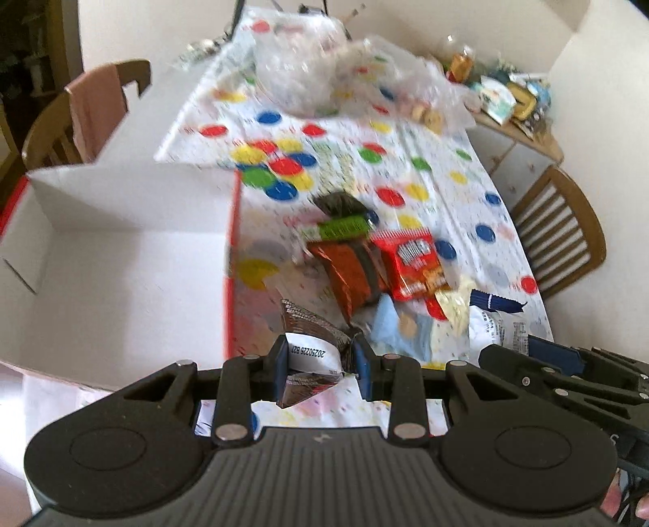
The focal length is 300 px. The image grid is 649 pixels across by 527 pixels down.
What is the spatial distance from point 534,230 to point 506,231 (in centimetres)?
69.9

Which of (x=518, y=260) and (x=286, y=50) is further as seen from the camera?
(x=518, y=260)

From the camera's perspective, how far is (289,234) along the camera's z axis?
1.274ft

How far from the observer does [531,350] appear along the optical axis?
17.4 centimetres

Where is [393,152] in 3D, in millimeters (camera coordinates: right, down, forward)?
(139, -227, 543)

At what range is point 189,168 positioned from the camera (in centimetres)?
27.0

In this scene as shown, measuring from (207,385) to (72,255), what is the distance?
0.346 meters

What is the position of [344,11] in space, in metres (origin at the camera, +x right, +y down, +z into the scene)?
(0.075, -0.823, 0.703)

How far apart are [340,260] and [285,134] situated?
0.294m

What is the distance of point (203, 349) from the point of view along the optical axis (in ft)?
0.941

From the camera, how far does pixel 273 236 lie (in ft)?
1.247

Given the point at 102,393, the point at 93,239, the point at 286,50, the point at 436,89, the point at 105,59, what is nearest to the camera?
the point at 102,393

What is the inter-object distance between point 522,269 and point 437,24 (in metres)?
0.859

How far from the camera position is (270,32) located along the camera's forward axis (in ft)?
1.475

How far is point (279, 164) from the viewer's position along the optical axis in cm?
44.9

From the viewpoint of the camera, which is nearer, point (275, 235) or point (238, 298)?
point (238, 298)

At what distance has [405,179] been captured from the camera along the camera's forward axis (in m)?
0.506

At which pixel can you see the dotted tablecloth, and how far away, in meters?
(410,170), 0.523 meters
